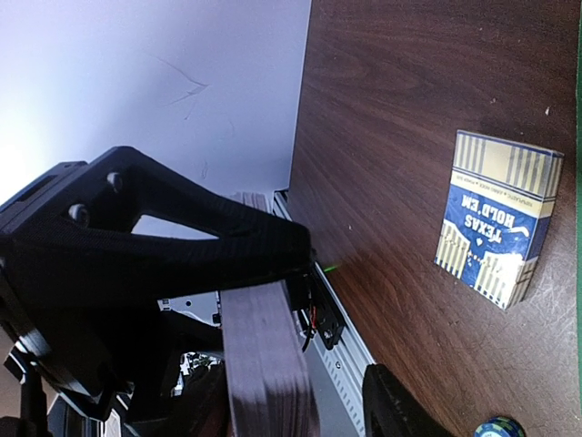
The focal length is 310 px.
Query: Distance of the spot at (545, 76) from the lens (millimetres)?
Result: About 117 millimetres from the camera.
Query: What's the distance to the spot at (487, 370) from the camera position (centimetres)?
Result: That's 16.8 centimetres.
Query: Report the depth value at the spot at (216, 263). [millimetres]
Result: Estimated at 70 millimetres.
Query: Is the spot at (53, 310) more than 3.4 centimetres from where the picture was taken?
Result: yep
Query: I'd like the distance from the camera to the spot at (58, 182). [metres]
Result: About 0.075 metres from the camera.
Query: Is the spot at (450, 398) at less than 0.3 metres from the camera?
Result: yep
